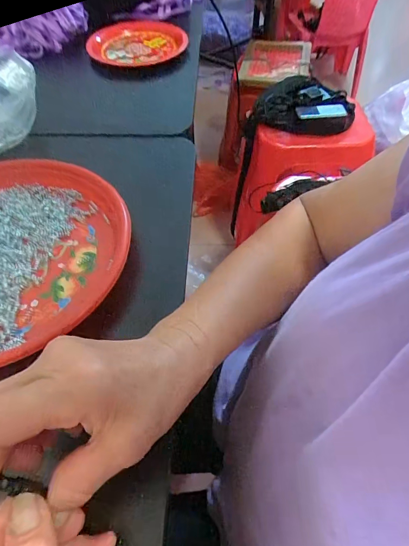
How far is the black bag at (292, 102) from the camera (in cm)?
90.6
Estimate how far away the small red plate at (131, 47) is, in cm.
58.4
